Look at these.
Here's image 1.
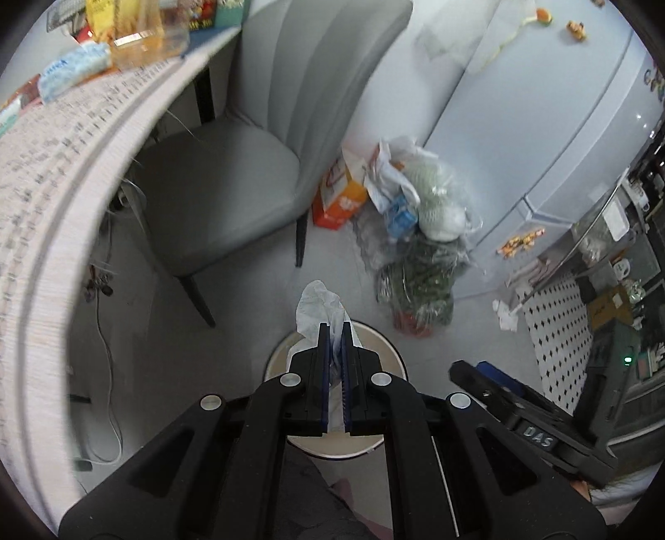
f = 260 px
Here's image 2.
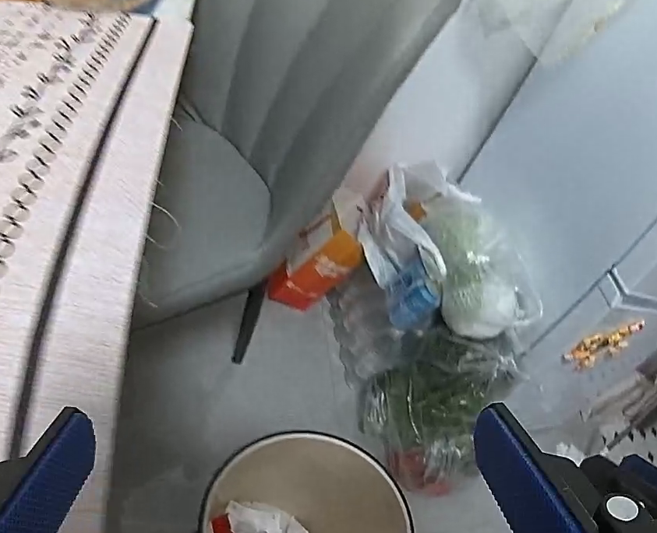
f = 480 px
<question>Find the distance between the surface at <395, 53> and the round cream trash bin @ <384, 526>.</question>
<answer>Looks like 55.0 cm.</answer>
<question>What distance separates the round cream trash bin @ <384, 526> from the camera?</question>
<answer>Maybe 51.7 cm.</answer>
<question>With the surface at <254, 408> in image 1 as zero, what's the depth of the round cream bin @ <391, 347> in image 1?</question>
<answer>Just about 35.9 cm.</answer>
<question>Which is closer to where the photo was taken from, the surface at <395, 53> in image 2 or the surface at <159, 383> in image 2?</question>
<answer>The surface at <395, 53> in image 2, by the look of it.</answer>
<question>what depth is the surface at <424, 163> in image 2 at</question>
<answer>Somewhere near 104.9 cm.</answer>
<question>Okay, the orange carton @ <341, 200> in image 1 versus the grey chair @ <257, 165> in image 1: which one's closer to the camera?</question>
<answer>The grey chair, it seems.</answer>
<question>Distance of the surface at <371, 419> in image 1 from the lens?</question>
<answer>Looks like 6.4 cm.</answer>
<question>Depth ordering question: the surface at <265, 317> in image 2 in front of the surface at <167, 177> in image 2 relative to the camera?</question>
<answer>No.</answer>
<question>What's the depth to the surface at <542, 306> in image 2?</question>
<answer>88.9 cm.</answer>
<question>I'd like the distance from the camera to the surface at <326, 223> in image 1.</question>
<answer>About 101.9 cm.</answer>
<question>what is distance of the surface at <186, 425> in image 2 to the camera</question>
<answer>Roughly 88.2 cm from the viewpoint.</answer>
